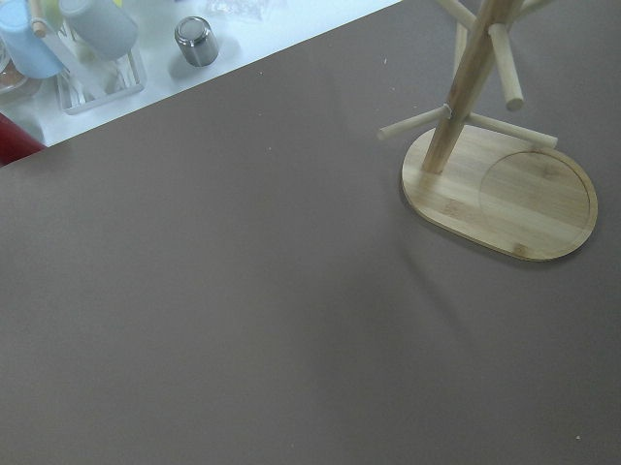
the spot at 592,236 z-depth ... 495mm.
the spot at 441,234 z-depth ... 510mm.
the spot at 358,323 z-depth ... 488mm.
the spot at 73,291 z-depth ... 525mm.
